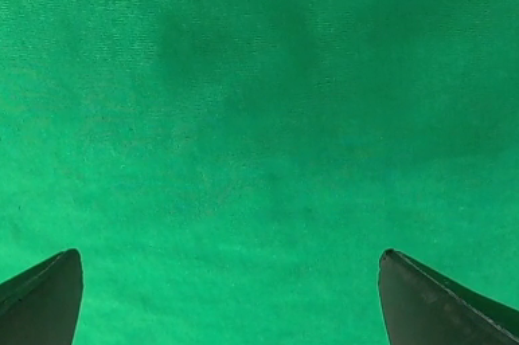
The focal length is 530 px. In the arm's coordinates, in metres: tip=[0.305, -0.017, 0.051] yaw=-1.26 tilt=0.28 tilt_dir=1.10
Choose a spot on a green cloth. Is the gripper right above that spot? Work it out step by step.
Green cloth: at (230, 82)
Spot straight below the gripper: (254, 172)
Gap right in the picture ≈ -0.008 m
Gap up in the picture ≈ 0.034 m
Picture right, in the arm's axes = (cos(yaw), sin(yaw)) = (cos(-1.26), sin(-1.26)) = (0.306, -0.952)
Picture up, in the arm's axes = (-sin(yaw), cos(yaw)) = (0.952, 0.306)
Move = gap right × picture right + gap up × picture up = -0.008 × (0.306, -0.952) + 0.034 × (0.952, 0.306) = (0.030, 0.018) m
Goal = tip + move = (0.305, -0.017) + (0.030, 0.018) = (0.335, 0.001) m
Distance to move = √(0.030² + 0.018²) = 0.035 m
Lined up (within 0.02 m)? 0.035 ≥ 0.02, so no
